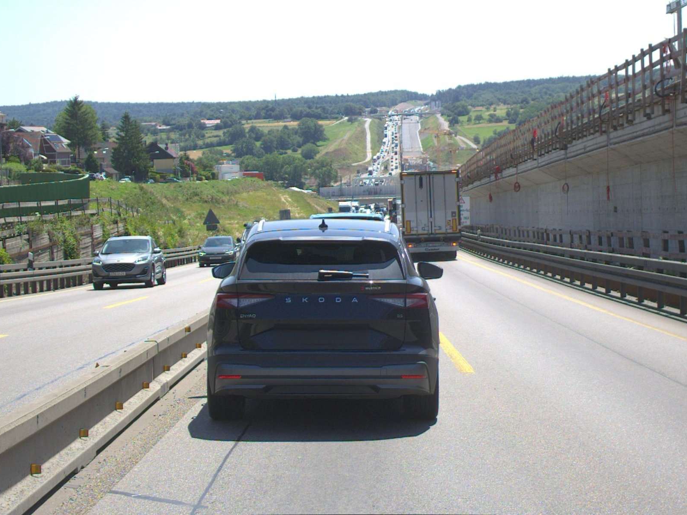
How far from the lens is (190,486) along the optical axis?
349 inches

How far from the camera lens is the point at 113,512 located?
809cm

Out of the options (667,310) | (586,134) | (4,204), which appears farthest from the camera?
(586,134)

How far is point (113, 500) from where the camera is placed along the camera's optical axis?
8430 mm

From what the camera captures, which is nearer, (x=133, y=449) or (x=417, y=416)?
(x=133, y=449)

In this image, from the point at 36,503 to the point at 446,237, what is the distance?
187 feet

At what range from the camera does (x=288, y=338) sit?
10560 millimetres

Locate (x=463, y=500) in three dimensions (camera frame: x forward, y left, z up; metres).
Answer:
(8.25, -0.67, -1.36)

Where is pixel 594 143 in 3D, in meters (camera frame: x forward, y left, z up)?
(52.82, -9.03, 4.05)

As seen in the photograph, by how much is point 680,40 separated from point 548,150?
100ft

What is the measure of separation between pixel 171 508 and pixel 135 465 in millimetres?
1484

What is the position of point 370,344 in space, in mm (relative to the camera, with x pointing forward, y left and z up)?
(10570, -198, -623)

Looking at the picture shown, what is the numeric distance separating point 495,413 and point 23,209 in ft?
121

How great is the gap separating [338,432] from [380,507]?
294cm

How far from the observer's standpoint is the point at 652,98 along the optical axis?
4171 centimetres

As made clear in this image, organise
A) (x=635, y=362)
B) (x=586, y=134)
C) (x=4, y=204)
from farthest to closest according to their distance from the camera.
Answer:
1. (x=586, y=134)
2. (x=4, y=204)
3. (x=635, y=362)

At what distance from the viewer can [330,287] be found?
34.3 ft

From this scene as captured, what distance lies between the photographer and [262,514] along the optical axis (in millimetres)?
7803

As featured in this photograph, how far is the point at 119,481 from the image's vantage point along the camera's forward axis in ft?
29.8

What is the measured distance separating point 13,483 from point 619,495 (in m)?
3.39

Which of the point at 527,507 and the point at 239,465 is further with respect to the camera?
the point at 239,465

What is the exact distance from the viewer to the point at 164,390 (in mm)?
12971

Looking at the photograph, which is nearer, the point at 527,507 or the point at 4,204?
the point at 527,507
